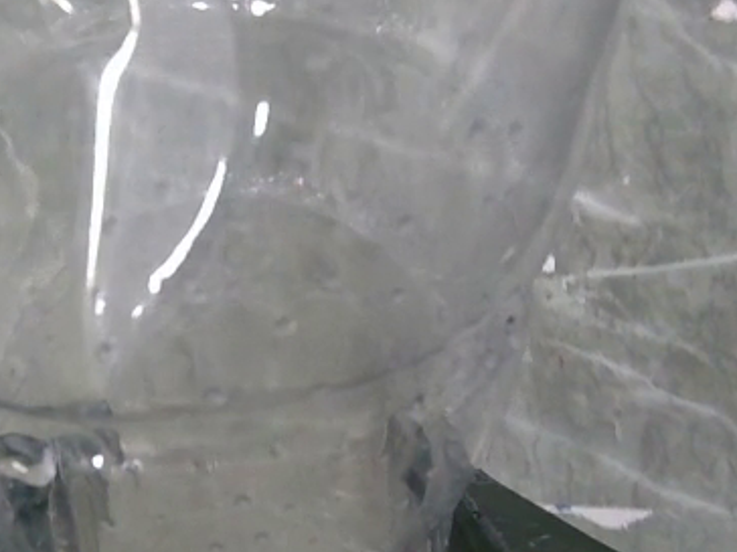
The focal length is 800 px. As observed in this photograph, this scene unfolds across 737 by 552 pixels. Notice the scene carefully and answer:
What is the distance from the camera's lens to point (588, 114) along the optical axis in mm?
299

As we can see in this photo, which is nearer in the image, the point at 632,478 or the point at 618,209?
the point at 632,478

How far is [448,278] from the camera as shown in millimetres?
288

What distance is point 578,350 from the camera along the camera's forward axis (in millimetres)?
275

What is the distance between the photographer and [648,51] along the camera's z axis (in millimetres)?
298

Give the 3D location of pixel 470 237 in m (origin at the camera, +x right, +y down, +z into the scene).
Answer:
(0.036, -0.013, 0.293)

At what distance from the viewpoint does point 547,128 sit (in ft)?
0.98

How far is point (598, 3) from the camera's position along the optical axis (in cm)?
31.2

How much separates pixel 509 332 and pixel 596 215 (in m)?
0.05

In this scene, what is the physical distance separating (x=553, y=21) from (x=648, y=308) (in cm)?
11.5

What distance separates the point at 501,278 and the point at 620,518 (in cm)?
9.0

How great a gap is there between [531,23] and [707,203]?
9.4 cm

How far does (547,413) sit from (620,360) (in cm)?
2.9

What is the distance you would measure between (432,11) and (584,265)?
0.386 ft

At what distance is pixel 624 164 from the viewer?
0.948ft

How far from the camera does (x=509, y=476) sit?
0.27 metres

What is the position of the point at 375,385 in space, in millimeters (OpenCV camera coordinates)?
(2, 38, 276)

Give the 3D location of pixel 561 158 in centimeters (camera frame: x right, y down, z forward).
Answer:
(6.9, -4.2, 29.8)

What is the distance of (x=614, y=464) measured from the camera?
10.33 inches
